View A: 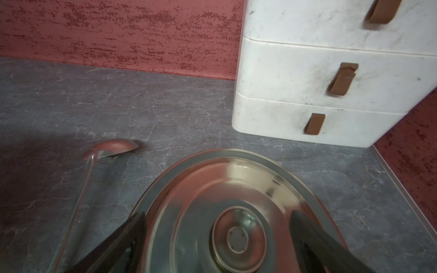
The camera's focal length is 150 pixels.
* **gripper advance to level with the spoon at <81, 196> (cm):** 9
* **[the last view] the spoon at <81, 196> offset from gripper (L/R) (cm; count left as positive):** +19
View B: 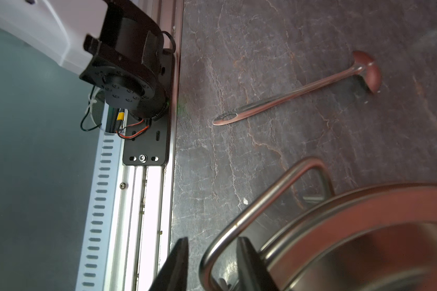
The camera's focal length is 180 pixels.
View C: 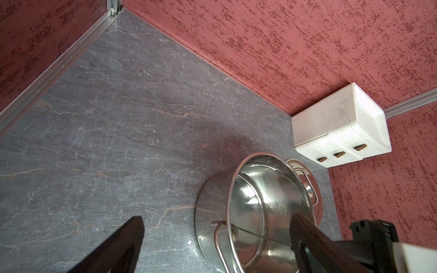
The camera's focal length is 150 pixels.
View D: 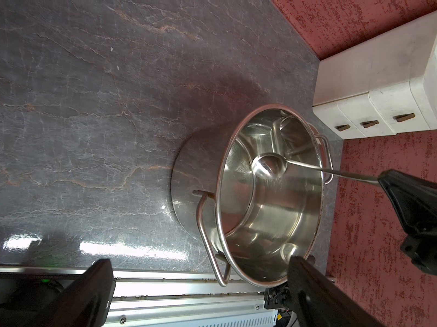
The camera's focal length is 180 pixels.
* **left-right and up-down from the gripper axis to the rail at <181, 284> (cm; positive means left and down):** +4, +30
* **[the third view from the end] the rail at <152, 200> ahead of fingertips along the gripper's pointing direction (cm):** 15
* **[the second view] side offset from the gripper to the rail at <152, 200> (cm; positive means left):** +9
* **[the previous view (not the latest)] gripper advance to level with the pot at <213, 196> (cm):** 19
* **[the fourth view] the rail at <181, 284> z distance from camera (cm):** 38
